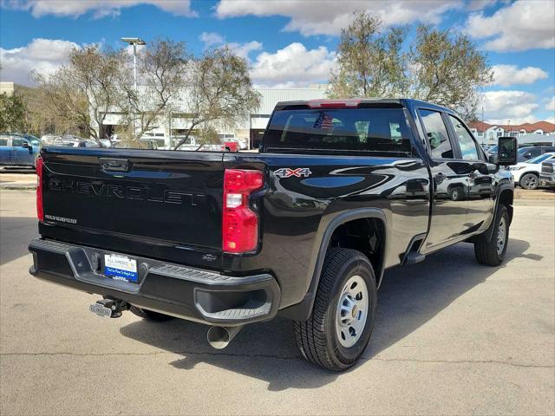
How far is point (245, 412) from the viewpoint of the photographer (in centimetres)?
306

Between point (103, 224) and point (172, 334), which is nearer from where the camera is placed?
point (103, 224)

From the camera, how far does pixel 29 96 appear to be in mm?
25594

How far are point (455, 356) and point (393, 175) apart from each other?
1500mm

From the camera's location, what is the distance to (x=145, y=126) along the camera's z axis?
25.9m

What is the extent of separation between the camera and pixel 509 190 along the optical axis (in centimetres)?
677

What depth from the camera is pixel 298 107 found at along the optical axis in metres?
5.20

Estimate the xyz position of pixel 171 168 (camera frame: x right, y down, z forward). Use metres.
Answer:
(-0.62, -0.23, 2.90)

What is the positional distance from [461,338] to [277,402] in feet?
6.26

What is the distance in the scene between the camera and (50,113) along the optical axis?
23.3 m

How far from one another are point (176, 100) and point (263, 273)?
79.4 feet

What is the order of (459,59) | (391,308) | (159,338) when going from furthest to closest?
(459,59) → (391,308) → (159,338)

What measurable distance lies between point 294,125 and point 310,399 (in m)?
2.90

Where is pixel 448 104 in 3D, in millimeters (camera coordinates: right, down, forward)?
(8112, -4908, 23562)

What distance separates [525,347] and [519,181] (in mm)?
17290

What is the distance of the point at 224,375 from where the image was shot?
354 cm

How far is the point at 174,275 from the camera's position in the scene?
2.85m

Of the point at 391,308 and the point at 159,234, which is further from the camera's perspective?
the point at 391,308

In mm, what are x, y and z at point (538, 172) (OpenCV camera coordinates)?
(10026, -1351, 19141)

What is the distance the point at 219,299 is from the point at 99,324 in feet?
7.21

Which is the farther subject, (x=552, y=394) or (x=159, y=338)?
(x=159, y=338)

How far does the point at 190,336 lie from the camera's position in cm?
421

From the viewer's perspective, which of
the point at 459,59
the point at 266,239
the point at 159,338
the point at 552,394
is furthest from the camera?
the point at 459,59
